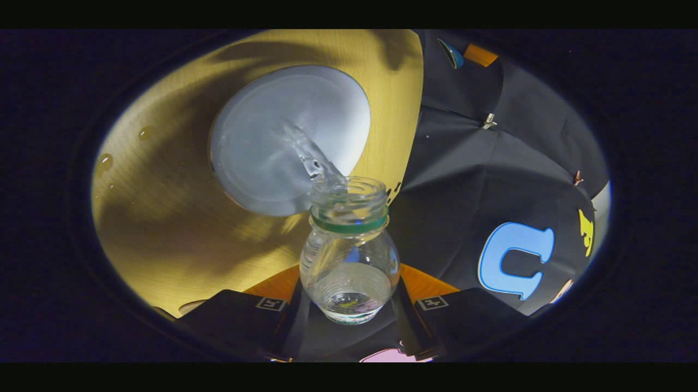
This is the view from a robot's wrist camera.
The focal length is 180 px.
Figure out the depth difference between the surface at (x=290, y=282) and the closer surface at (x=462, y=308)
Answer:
2 inches.
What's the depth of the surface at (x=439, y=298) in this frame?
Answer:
3 inches.
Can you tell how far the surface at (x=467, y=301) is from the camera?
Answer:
3 inches.
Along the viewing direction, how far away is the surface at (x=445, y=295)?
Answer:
3 inches.
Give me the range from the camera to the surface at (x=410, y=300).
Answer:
3 inches.
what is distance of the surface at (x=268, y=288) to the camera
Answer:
4 inches.
